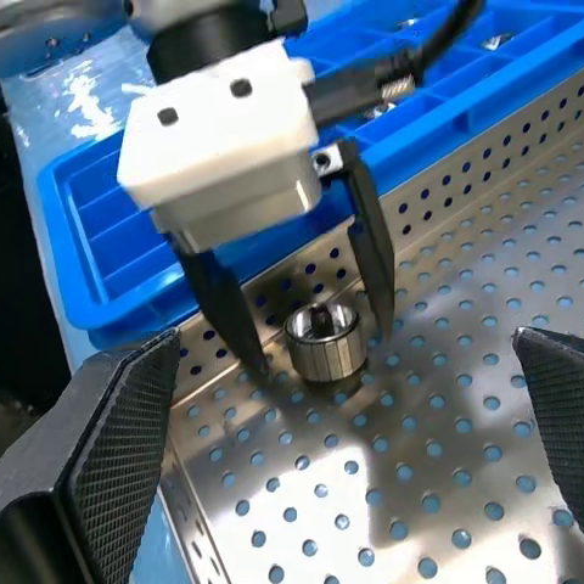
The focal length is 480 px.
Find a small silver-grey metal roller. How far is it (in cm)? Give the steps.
Position in the image: (327, 349)
Edge pixels: (317, 303), (334, 380)
Size in pixels = √((334 − 317)² + (380 − 303)²) = 79 px
Physical size ≈ 3.5 cm
Depth = focal length × physical size / size in pixels = 480 × 3.5 / 79 = 21.3 cm
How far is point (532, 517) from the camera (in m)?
0.159
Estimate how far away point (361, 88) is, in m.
0.136
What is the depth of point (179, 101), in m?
0.122
